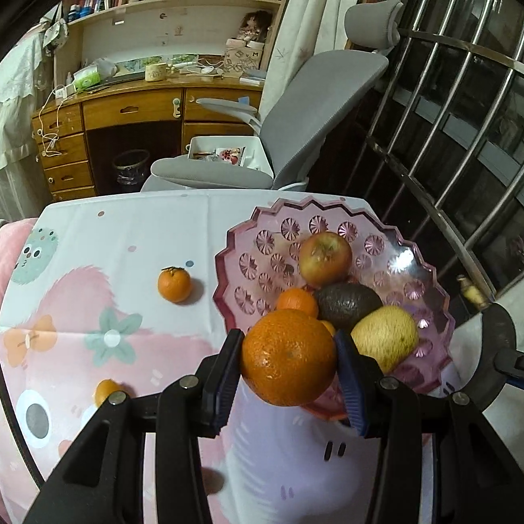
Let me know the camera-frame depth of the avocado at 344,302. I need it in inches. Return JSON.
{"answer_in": 10.1}
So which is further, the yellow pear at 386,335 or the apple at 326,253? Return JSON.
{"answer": "apple"}
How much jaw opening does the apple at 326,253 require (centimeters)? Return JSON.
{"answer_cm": 6.4}
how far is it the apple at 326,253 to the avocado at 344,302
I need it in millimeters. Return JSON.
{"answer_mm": 58}
